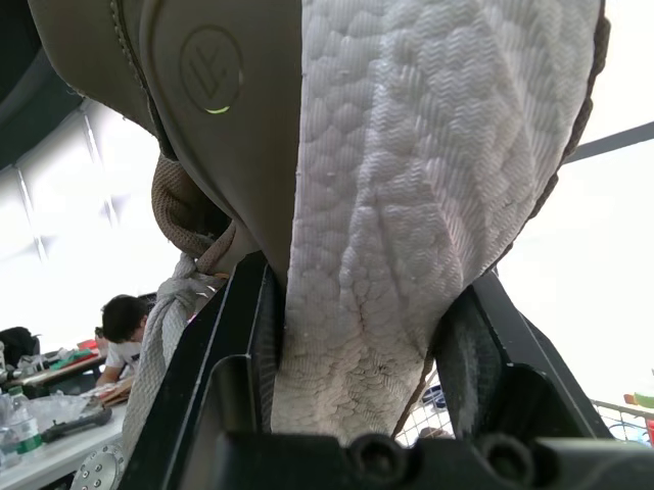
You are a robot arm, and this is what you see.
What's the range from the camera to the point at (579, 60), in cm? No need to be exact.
Estimated at 6 cm.
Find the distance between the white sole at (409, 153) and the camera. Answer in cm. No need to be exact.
Approximately 6 cm.
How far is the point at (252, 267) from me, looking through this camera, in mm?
81 mm from the camera.
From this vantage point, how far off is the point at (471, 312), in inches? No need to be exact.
It's 3 in away.
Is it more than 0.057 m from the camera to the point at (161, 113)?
yes
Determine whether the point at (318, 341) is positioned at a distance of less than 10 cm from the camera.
yes
